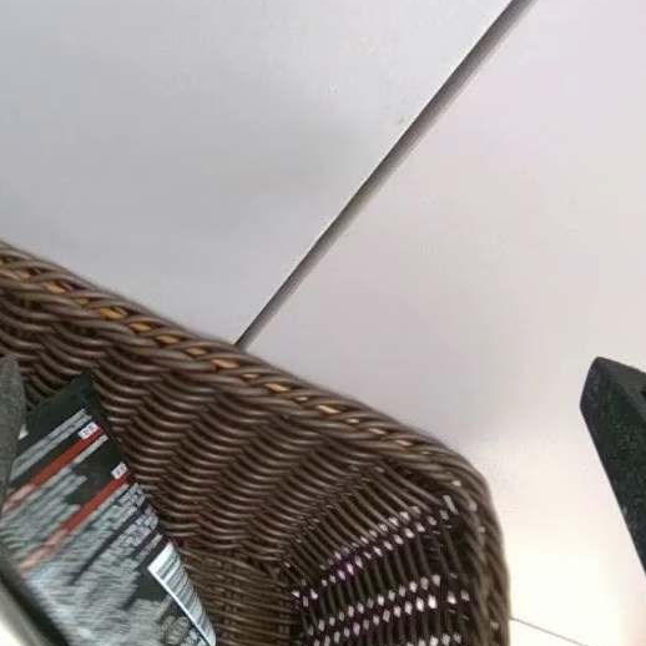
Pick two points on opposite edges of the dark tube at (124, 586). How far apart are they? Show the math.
True size ≈ 5.7 cm
Opposite edges: (24, 636), (179, 559)
Size in pixels = √((179 - 24)² + (636 - 559)²) = 173 px
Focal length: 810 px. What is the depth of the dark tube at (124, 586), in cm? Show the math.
Distance = focal length · true size / size in pixels = 810 · 5.7 / 173 = 26.7 cm
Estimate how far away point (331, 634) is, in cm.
33.0
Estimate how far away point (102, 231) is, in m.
0.256
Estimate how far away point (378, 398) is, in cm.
29.6
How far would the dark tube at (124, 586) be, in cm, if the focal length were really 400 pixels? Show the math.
Distance = focal length · true size / size in pixels = 400 · 5.7 / 173 = 13.2 cm
